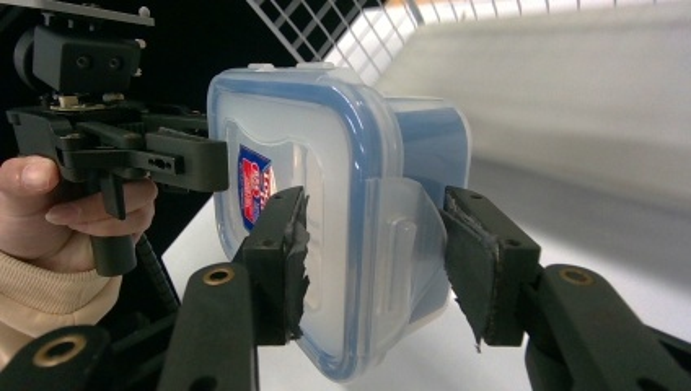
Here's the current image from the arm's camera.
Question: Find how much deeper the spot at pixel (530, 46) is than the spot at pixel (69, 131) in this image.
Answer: approx. 14.5 cm

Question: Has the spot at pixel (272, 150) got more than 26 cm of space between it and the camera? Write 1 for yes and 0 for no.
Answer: 0

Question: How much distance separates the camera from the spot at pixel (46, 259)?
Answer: approx. 22.9 cm

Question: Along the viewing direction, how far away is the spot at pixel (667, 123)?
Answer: approx. 21.5 cm

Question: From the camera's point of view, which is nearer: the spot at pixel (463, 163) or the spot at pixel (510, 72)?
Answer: the spot at pixel (463, 163)

